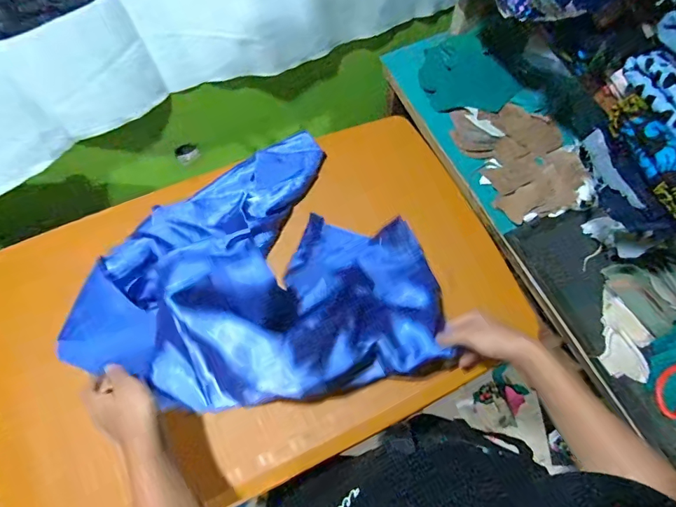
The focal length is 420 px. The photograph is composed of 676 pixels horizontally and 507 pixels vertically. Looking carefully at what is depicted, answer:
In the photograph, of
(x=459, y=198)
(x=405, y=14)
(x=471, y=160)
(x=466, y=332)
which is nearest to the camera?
(x=466, y=332)

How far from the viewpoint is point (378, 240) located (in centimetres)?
62.4

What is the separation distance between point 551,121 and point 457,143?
214 mm

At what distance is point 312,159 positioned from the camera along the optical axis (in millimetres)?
719

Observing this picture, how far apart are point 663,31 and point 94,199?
3.786 ft

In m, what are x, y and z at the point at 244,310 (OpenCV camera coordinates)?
(-0.101, 0.063, 0.467)

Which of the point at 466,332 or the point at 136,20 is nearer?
the point at 466,332

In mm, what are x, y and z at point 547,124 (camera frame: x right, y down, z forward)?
(453, -276, 871)

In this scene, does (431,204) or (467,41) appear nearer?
(431,204)

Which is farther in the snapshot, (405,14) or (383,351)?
(405,14)

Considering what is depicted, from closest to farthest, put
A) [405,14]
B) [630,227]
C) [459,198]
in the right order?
[630,227], [459,198], [405,14]

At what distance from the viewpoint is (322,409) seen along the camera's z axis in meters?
0.56

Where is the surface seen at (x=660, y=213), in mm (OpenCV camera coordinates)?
(421, -52, 518)

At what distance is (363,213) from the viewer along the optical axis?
2.746ft

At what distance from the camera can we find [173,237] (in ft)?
2.17

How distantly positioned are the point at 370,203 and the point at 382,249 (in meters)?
0.23

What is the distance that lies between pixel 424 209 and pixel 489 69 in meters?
0.39

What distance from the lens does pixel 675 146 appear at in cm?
47.5

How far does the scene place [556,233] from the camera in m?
0.78

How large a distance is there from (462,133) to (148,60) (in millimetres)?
634

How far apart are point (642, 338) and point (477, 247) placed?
31.3cm

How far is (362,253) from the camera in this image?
24.07 inches

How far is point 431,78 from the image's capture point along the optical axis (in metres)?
0.92
